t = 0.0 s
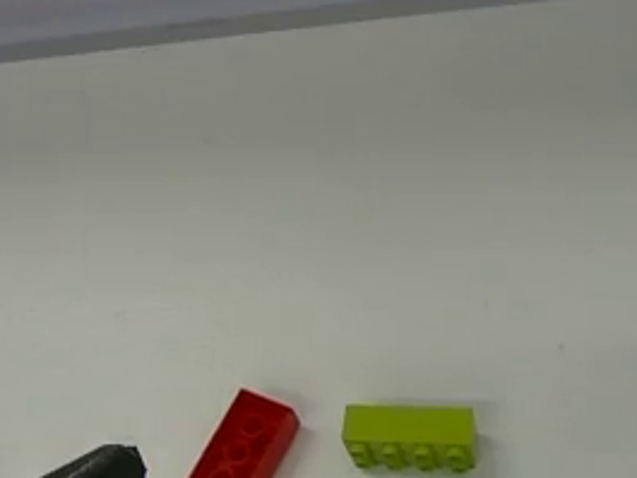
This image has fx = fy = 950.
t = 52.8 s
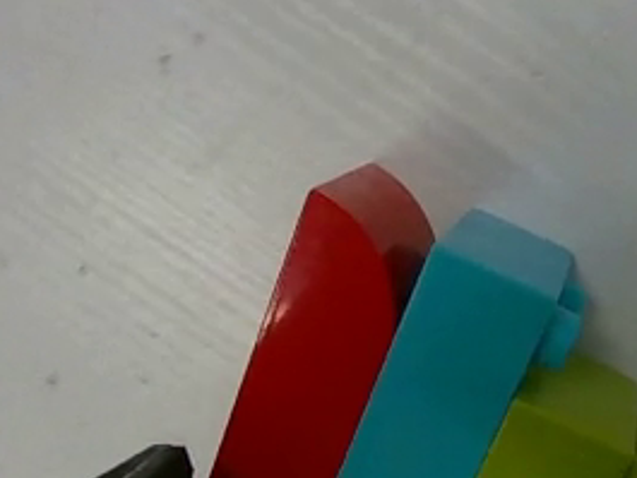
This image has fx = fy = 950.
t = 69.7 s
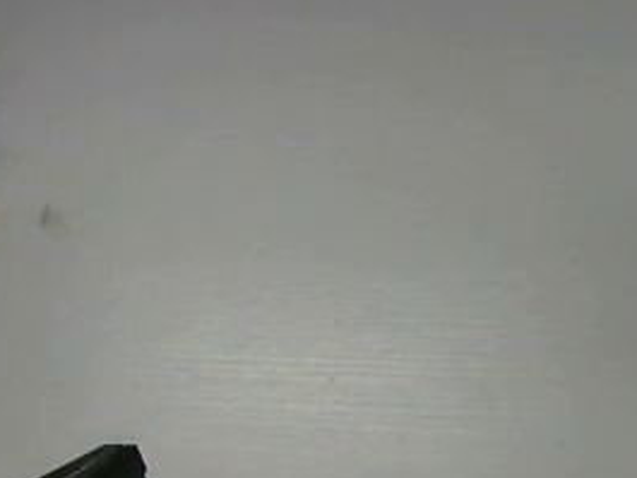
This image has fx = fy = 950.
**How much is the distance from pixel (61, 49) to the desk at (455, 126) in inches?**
9.2 inches

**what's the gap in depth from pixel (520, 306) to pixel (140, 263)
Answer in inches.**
3.0 inches

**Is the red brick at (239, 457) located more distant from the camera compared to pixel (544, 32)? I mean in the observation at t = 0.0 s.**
No

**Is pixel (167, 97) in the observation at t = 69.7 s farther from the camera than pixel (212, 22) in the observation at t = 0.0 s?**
No

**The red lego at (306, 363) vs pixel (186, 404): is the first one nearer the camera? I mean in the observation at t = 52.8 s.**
Yes

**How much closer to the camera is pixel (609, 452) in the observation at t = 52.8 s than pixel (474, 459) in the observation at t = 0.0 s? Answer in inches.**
12.6 inches

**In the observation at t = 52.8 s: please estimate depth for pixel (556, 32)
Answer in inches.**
5.9 inches

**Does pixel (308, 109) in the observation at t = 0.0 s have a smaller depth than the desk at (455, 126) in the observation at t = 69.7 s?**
No

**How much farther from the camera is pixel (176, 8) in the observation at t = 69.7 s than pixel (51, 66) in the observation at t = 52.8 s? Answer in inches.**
14.0 inches

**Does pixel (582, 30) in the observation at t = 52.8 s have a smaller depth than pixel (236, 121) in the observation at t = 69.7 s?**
Yes

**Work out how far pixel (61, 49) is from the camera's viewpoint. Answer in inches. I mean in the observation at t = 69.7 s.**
21.7 inches

